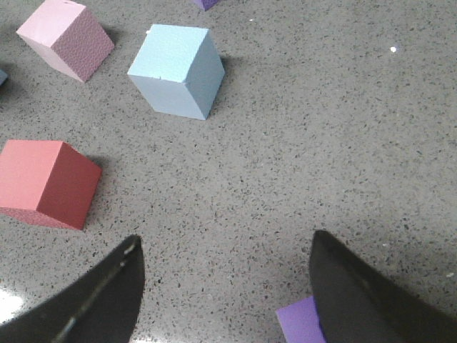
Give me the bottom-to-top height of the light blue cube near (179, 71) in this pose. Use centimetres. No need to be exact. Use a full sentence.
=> As it sits, the light blue cube near (179, 71) is 6 centimetres tall.
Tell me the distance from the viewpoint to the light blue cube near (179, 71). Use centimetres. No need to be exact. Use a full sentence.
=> From where the picture was taken, the light blue cube near (179, 71) is about 30 centimetres away.
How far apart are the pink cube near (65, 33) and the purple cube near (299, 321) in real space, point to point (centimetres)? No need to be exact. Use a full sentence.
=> The purple cube near (299, 321) lies at a distance from the pink cube near (65, 33) of about 34 centimetres.
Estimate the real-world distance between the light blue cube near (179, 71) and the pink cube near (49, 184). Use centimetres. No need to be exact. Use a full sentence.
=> The Euclidean distance from the light blue cube near (179, 71) to the pink cube near (49, 184) measures 14 centimetres.
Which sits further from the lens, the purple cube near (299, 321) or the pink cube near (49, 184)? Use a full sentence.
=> For the pink cube near (49, 184) versus the purple cube near (299, 321), the deeper object is the pink cube.
